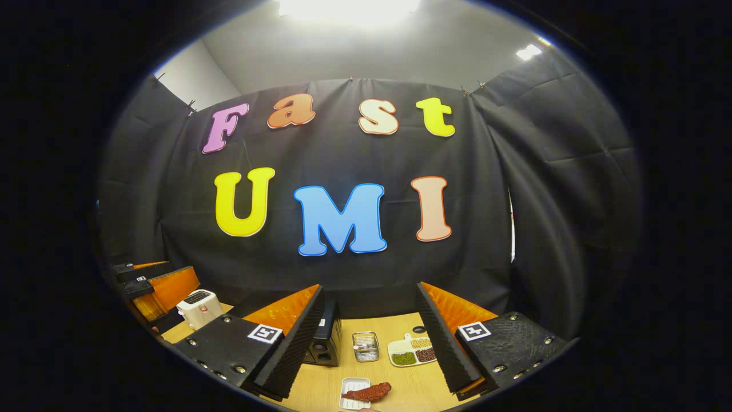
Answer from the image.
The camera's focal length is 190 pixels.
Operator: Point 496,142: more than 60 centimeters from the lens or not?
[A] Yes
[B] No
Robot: A
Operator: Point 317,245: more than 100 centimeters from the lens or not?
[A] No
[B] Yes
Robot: A
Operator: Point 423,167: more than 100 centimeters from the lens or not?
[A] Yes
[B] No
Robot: B
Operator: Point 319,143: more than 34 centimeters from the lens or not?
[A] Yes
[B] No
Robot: A
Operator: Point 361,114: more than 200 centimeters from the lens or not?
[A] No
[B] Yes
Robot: A
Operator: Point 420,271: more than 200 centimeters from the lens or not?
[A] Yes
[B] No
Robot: B
